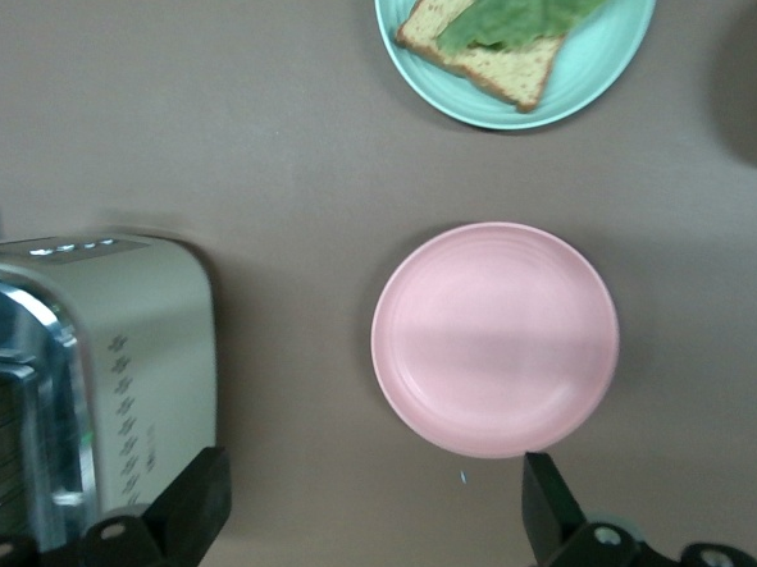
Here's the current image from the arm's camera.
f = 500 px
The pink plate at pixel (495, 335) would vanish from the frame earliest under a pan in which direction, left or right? left
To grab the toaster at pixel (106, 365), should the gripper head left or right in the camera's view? left
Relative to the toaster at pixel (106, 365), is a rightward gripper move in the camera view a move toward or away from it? away from
